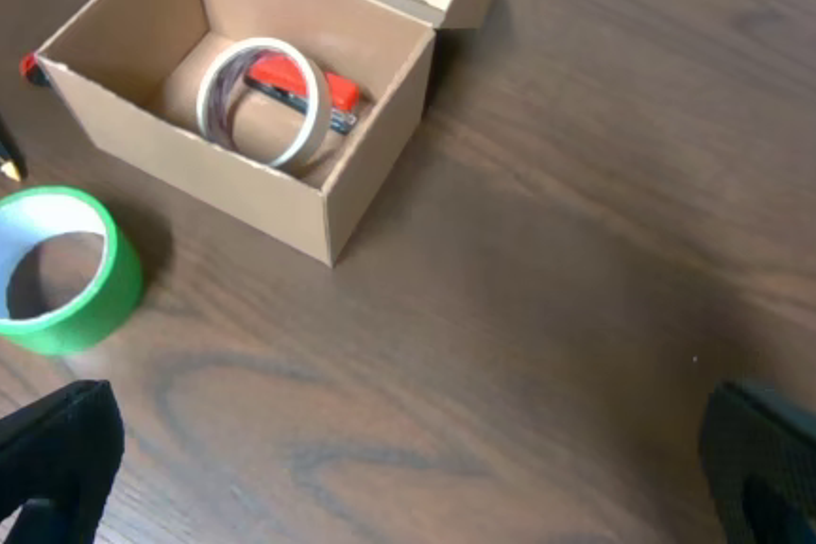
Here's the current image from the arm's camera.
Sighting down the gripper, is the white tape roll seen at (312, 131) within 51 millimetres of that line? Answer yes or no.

No

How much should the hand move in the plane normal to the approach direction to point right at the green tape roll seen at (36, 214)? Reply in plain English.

It's 226 millimetres left and 89 millimetres down in the gripper's frame.

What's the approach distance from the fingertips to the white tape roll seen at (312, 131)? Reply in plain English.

Looks like 301 millimetres.

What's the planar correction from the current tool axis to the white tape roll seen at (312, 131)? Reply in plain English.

The alignment correction needed for the white tape roll seen at (312, 131) in the gripper's own frame is 62 millimetres left and 50 millimetres down.

